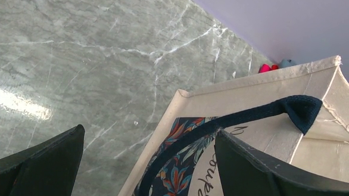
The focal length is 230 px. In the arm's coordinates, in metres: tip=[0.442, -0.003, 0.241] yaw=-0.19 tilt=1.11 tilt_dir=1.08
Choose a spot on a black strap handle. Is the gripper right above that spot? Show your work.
Black strap handle: at (206, 131)
Spot straight below the gripper: (77, 135)
Gap right in the image ≈ 0.094 m
Gap up in the image ≈ 0.005 m
Image right, in the arm's axes = (cos(yaw), sin(yaw)) = (cos(-0.19), sin(-0.19)) = (0.982, -0.189)
Image up, in the arm's axes = (-sin(yaw), cos(yaw)) = (0.189, 0.982)
Move = gap right × image right + gap up × image up = 0.094 × (0.982, -0.189) + 0.005 × (0.189, 0.982) = (0.093, -0.013) m
New position = tip + move = (0.442, -0.003) + (0.093, -0.013) = (0.535, -0.016) m
Distance to move = √(0.093² + (-0.013)²) = 0.094 m
Lined up (within 0.02 m)? 0.094 ≥ 0.02, so no
